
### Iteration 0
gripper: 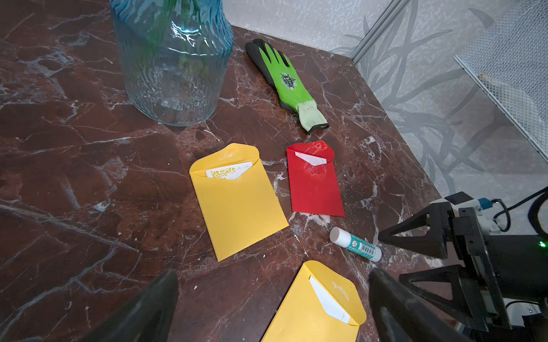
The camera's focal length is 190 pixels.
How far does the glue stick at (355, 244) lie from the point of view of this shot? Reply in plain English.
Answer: Roughly 29.9 cm from the viewpoint.

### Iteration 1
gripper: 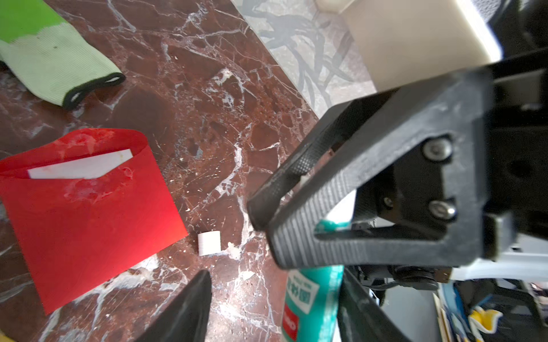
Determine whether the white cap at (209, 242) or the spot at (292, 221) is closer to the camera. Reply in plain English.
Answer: The closer one is the spot at (292, 221).
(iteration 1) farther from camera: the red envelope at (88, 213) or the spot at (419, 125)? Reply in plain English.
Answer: It's the red envelope at (88, 213).
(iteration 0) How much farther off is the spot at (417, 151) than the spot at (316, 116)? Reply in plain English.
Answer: I'd say 23.6 cm.

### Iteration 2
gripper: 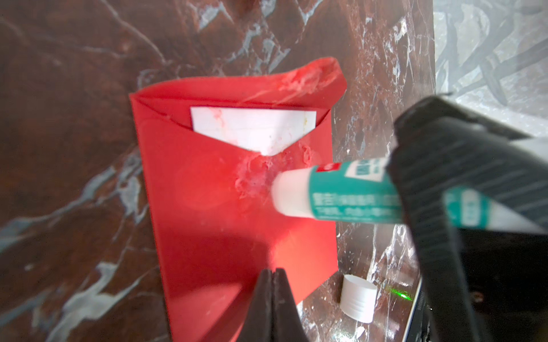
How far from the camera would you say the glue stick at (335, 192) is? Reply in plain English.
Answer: It's 7.2 cm away.

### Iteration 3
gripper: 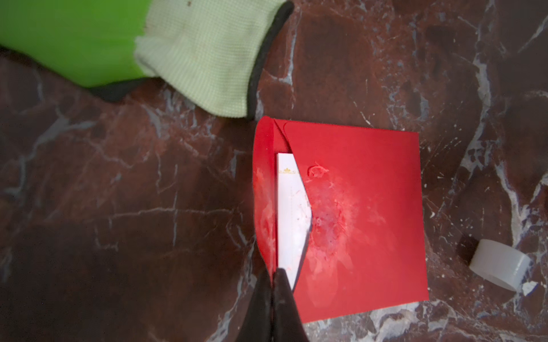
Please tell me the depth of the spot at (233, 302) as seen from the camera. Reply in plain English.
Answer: 11.6 cm from the camera.
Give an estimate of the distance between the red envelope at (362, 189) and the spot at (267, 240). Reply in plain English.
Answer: About 6.8 cm apart.

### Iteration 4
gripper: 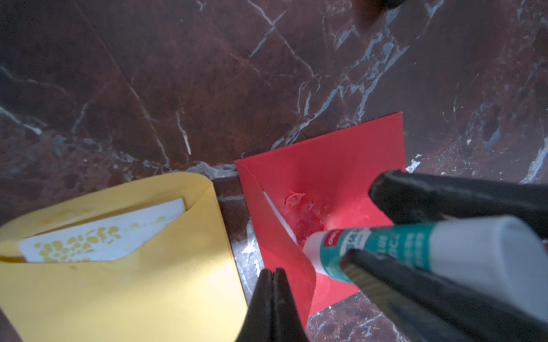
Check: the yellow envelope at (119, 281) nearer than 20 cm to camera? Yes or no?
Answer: Yes
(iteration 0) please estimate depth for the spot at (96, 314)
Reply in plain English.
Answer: It's roughly 16.3 cm from the lens.
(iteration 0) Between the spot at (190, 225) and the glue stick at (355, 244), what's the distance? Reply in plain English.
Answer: 24.2 cm

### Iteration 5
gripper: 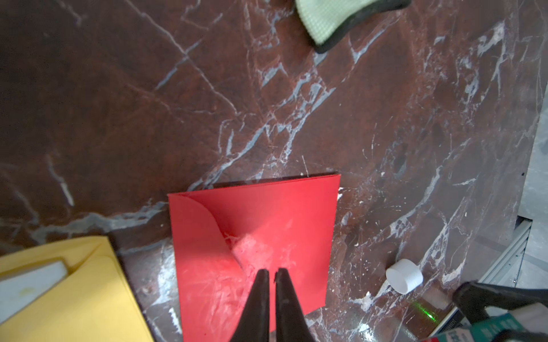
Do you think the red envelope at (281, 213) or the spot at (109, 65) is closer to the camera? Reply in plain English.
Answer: The spot at (109, 65) is nearer.
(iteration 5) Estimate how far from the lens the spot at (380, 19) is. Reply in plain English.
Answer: Maybe 12.7 cm.
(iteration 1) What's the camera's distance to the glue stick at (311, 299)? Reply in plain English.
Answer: About 7.7 cm.
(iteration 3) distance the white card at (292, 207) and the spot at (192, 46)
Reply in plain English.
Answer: Around 10.2 cm.
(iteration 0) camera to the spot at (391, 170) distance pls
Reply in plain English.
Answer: 49.4 cm, roughly.
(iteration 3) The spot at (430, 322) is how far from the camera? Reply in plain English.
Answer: Estimated at 13.9 cm.
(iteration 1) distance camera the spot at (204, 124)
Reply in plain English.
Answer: Depth: 28.6 cm.
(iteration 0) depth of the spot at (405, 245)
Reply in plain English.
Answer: The spot at (405, 245) sits about 22.9 cm away.
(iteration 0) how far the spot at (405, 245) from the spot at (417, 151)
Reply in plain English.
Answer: They're about 57.0 cm apart.
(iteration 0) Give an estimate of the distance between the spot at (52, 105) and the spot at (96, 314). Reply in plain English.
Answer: That's roughly 21.5 cm.
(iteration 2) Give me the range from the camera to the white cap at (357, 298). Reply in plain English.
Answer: Depth: 13.9 cm.
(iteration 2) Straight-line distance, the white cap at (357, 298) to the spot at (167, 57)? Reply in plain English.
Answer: Close to 17.3 cm.
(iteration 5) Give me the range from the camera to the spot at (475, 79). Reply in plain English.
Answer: 19.4 cm from the camera.
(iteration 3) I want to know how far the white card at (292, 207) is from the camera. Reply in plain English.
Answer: 11.1 cm, roughly.
